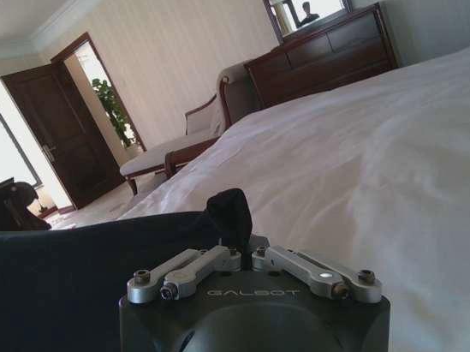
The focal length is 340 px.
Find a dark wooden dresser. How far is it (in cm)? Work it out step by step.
Pixel: (350, 50)
Edges: (252, 80), (388, 35)
Size in pixels = sqrt((388 - 252)**2 + (80 - 35)**2) = 143 px
Real size ~ 112.2 cm
Distance from the camera = focal length * real size / size in pixels = 340 * 112.2 / 143 = 266.8 cm
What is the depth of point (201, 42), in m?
3.62
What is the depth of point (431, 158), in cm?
43.3
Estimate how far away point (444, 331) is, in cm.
23.3
